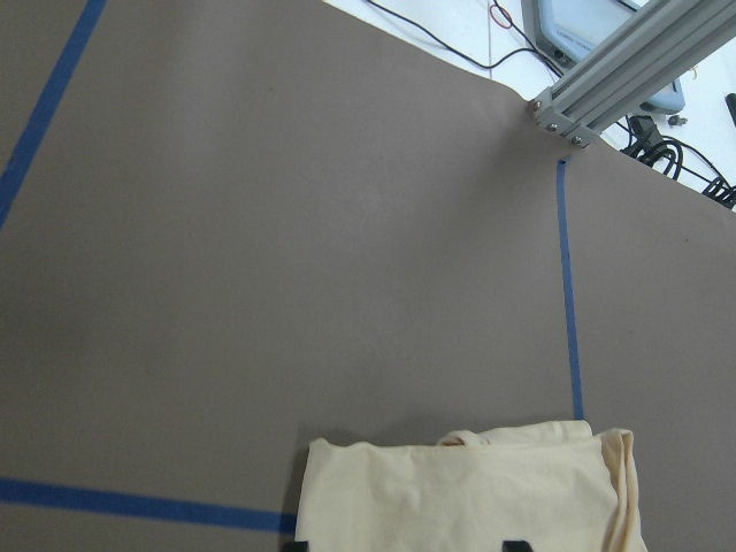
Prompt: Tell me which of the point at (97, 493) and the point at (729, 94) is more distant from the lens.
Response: The point at (729, 94)

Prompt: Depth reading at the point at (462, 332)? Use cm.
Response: 38.3 cm

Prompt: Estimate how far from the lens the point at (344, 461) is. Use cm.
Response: 30.3 cm

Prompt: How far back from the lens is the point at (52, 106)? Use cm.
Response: 30.3 cm

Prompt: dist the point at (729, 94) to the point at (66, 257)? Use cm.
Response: 121.1 cm

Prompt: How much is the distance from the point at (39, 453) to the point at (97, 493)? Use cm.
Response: 3.2 cm

